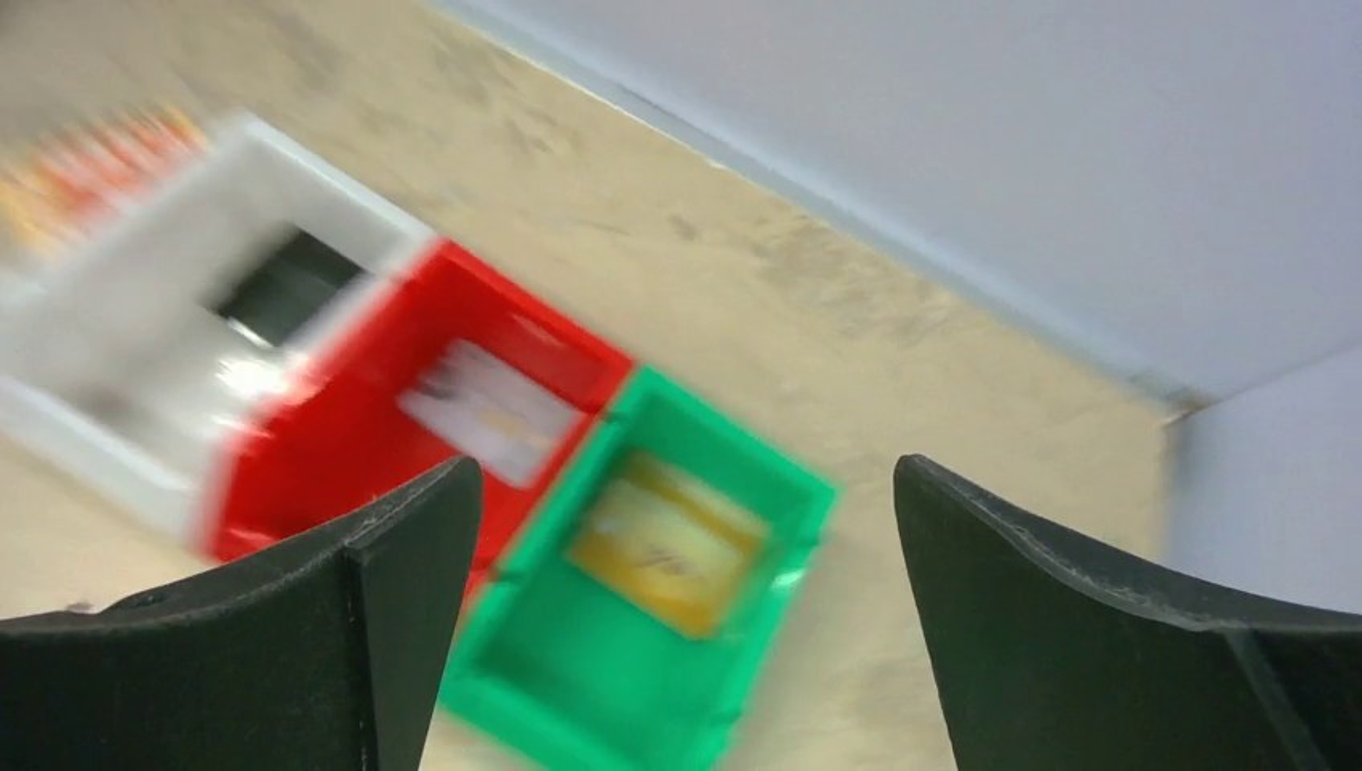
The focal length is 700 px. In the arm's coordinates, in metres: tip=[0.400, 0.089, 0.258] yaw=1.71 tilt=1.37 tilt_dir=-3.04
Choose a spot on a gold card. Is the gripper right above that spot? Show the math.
Gold card: pixel (668, 542)
Going straight down, the gripper lands at: (602, 637)
Offset right in the picture: about 0.033 m
Offset up in the picture: about 0.051 m
Picture right, in the arm's axes = (cos(yaw), sin(yaw)) = (cos(1.71), sin(1.71)) = (-0.139, 0.990)
Picture up, in the arm's axes = (-sin(yaw), cos(yaw)) = (-0.990, -0.139)
Move = offset right * picture right + offset up * picture up = 0.033 * (-0.139, 0.990) + 0.051 * (-0.990, -0.139) = (-0.055, 0.026) m
Goal = tip + move = (0.400, 0.089) + (-0.055, 0.026) = (0.345, 0.115) m
Length of the move = sqrt((-0.055)^2 + 0.026^2) = 0.061 m
Lined up (within 0.02 m)? 0.061 >= 0.02, so no
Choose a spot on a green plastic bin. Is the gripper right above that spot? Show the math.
Green plastic bin: pixel (607, 694)
Going straight down, the gripper lands at: (602, 637)
Offset right in the picture: about 0.004 m
Offset up in the picture: about -0.028 m
Picture right, in the arm's axes = (cos(yaw), sin(yaw)) = (cos(1.71), sin(1.71)) = (-0.139, 0.990)
Picture up, in the arm's axes = (-sin(yaw), cos(yaw)) = (-0.990, -0.139)
Move = offset right * picture right + offset up * picture up = 0.004 * (-0.139, 0.990) + (-0.028) * (-0.990, -0.139) = (0.027, 0.008) m
Goal = tip + move = (0.400, 0.089) + (0.027, 0.008) = (0.427, 0.097) m
Length of the move = sqrt(0.027^2 + 0.008^2) = 0.028 m
Lined up (within 0.02 m)? 0.028 >= 0.02, so no
